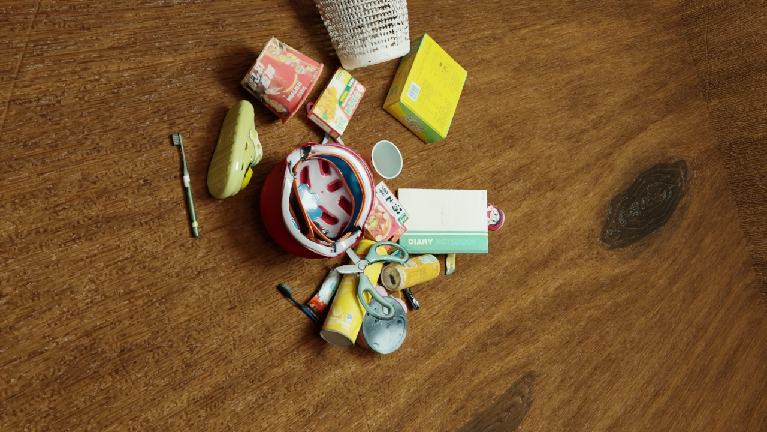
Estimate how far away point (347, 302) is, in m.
1.058
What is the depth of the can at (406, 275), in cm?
118.8
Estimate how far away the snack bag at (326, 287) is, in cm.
109.8
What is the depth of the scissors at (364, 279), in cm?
107.7
